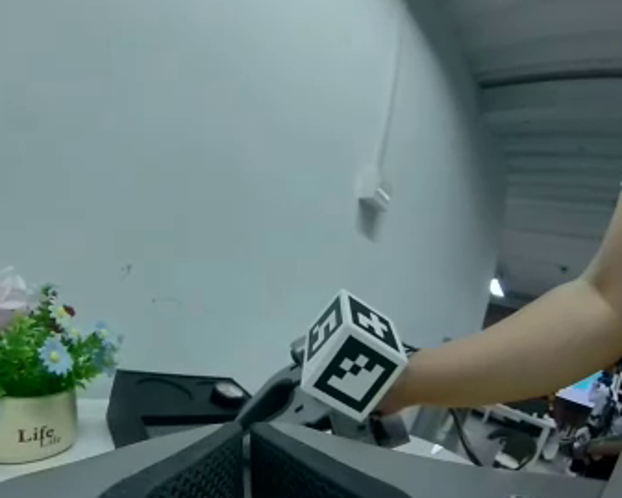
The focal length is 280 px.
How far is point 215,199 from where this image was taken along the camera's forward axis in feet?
1.539

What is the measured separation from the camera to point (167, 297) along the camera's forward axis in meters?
0.412

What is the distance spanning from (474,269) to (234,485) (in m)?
1.927

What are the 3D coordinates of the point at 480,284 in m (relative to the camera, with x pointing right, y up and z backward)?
(1.158, -0.210, -1.853)

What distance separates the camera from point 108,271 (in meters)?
0.342

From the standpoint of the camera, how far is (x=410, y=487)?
5.6 centimetres

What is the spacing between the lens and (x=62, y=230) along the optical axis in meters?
0.292

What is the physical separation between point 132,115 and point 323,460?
18.78 inches

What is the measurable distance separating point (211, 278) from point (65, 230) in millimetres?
253

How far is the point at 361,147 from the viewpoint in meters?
0.759

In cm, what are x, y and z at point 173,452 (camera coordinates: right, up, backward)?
(-3.8, -6.0, -6.2)

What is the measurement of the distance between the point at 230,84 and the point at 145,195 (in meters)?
0.264

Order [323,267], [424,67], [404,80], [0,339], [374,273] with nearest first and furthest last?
1. [0,339]
2. [323,267]
3. [374,273]
4. [404,80]
5. [424,67]

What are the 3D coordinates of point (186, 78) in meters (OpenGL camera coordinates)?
(-0.194, 0.296, -0.413)

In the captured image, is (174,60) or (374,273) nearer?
(174,60)

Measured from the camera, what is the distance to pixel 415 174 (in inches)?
39.04

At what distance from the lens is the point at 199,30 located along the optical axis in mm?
420

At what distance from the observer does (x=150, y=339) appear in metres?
0.390

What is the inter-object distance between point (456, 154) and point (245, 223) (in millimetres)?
1194

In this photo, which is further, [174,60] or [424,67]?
[424,67]

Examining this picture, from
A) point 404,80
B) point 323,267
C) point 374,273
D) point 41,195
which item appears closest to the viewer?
point 41,195

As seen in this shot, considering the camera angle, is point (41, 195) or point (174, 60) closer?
point (41, 195)

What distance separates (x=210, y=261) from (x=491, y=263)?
2.225 m
